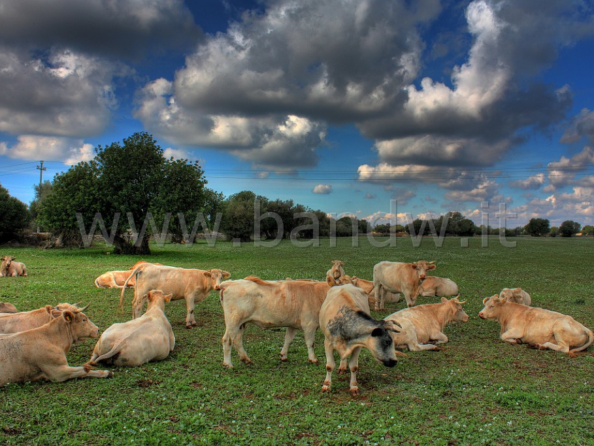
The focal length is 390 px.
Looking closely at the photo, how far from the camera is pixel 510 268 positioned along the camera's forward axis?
28.7 meters

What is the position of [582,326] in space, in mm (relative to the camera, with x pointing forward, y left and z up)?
(9761, -7064, -2565)

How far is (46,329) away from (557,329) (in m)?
11.5

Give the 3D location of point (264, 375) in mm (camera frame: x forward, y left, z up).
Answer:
(7748, 632, -2992)

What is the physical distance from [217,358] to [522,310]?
8.19 meters

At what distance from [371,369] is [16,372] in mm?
6588

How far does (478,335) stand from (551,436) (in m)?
5.85

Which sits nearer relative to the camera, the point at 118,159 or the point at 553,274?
the point at 553,274

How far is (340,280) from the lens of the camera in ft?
39.3

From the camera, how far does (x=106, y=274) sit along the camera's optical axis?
18132 millimetres

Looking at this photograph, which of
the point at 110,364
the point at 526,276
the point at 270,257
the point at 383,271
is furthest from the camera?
the point at 270,257

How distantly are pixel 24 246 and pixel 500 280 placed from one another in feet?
178

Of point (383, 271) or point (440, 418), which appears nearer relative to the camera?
point (440, 418)

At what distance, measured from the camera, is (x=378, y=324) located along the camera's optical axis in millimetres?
6730

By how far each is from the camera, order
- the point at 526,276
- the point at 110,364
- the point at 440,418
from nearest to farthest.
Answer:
the point at 440,418 < the point at 110,364 < the point at 526,276

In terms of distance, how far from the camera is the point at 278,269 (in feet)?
86.8

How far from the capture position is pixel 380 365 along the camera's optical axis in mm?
8410

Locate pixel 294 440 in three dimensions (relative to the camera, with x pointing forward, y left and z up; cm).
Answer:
(532, 4, -294)

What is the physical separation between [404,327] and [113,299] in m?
11.2

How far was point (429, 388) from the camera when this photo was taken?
7.16m

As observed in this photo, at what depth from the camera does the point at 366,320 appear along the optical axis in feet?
22.8

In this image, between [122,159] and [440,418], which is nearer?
[440,418]

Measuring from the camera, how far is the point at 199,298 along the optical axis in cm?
1238
